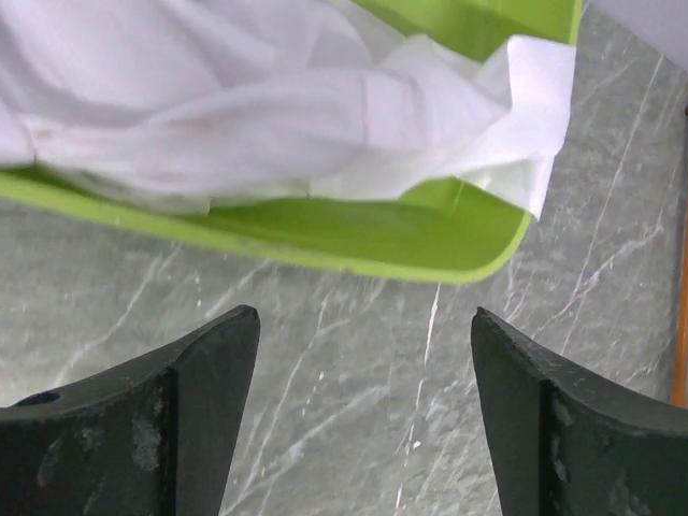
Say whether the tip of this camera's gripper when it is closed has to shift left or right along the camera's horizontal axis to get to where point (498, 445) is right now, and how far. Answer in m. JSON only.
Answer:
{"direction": "right", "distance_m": 0.032}

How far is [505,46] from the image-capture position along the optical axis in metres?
0.267

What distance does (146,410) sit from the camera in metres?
0.083

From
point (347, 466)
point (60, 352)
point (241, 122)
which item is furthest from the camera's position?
point (347, 466)

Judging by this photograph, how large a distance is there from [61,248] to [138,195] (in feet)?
0.306

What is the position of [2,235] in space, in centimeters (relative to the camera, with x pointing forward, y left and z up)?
(25.9, 18.0, 1.2)

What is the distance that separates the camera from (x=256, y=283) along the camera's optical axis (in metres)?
0.327

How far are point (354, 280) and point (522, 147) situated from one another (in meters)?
0.156

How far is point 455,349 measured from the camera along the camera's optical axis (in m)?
0.424

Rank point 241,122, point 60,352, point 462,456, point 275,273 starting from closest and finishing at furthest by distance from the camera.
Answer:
1. point 241,122
2. point 60,352
3. point 275,273
4. point 462,456

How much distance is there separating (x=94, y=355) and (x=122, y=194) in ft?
0.417

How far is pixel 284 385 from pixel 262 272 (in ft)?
0.288

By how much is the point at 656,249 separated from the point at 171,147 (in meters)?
0.602

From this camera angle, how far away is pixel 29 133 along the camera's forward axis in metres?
0.175

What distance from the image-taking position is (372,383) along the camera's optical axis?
0.386 m

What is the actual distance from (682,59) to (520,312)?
0.368 meters

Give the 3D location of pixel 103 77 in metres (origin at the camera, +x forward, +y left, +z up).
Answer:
(0.179, 0.089, 0.067)

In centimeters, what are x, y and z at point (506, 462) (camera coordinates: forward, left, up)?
(10.5, -3.8, -4.8)

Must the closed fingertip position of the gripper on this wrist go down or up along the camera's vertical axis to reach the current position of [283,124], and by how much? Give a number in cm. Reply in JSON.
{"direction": "up", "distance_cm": 7.5}

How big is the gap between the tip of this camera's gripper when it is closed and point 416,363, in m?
0.273

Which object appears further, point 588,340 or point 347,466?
point 588,340

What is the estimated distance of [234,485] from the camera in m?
0.341

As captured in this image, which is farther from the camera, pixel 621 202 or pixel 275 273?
pixel 621 202

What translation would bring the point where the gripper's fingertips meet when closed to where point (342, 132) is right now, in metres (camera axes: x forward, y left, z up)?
(0.059, 0.007, 0.074)

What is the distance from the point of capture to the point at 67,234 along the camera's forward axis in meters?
0.272

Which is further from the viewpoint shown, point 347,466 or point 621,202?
point 621,202

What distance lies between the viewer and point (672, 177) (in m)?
0.560
